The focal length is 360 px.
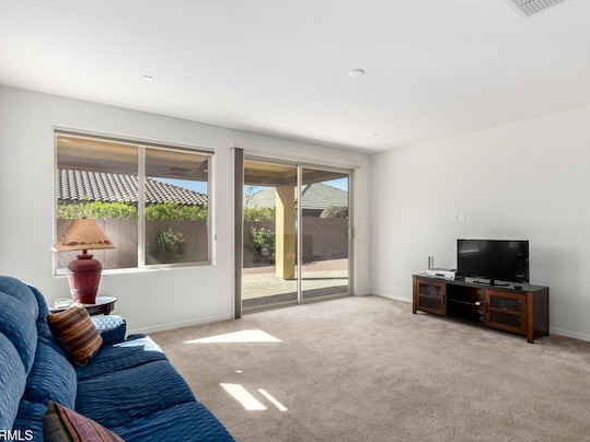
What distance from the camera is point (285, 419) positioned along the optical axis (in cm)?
237

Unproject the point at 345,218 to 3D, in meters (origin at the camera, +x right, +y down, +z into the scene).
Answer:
(0.90, -0.05, 6.42)

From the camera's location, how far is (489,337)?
4.01 meters

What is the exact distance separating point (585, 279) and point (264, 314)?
390 cm

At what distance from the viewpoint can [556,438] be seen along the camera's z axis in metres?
2.10

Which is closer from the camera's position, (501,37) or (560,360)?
(501,37)

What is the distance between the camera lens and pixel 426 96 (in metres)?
3.68

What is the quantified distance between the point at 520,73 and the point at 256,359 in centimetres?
349

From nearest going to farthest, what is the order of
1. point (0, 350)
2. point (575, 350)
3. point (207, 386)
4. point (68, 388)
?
point (0, 350)
point (68, 388)
point (207, 386)
point (575, 350)

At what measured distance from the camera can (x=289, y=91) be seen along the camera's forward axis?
3.59m

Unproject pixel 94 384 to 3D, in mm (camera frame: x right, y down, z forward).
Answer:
(-1032, 844, 1891)

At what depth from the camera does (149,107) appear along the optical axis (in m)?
4.14

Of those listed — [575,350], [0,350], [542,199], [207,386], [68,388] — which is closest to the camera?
[0,350]

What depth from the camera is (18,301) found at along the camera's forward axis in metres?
1.65

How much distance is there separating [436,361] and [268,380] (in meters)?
1.56

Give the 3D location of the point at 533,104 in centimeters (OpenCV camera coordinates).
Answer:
(258, -126, 385)

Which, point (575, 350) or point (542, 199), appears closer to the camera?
point (575, 350)

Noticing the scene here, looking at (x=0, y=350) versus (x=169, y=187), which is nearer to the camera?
(x=0, y=350)

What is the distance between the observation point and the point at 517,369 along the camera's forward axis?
311cm

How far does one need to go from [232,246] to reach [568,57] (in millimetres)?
4032

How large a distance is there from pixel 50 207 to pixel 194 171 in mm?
1630

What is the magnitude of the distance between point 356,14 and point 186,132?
2891mm

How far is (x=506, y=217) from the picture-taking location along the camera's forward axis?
15.1ft
